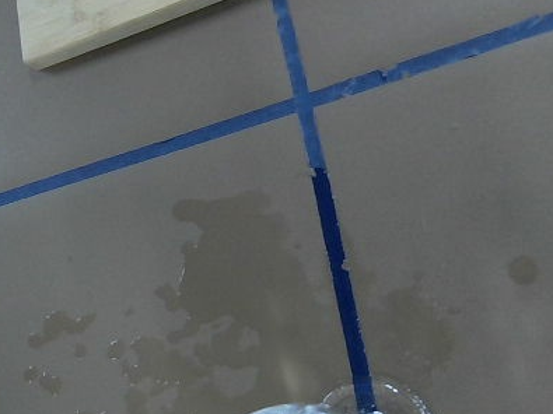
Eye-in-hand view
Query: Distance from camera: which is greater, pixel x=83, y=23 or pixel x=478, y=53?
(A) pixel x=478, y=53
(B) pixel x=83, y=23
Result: (B) pixel x=83, y=23
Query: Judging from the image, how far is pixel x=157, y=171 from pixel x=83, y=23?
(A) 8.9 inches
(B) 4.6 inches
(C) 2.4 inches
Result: (B) 4.6 inches
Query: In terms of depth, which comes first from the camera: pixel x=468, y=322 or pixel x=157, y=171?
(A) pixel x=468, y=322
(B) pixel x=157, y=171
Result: (A) pixel x=468, y=322
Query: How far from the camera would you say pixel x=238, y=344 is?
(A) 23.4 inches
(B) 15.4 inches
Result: (B) 15.4 inches
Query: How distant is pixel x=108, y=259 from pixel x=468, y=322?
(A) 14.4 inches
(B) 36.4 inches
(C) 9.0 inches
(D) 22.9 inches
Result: (C) 9.0 inches
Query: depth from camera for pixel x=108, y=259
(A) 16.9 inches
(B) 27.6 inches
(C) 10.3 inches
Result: (A) 16.9 inches
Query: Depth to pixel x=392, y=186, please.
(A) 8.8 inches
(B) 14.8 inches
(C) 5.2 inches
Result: (B) 14.8 inches
